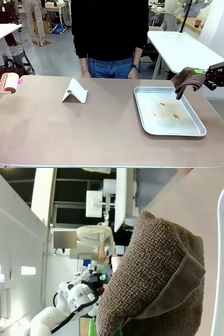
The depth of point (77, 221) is eighteen feet.
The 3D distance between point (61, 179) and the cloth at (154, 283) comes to nineteen feet.
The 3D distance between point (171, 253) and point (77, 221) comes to eighteen feet.
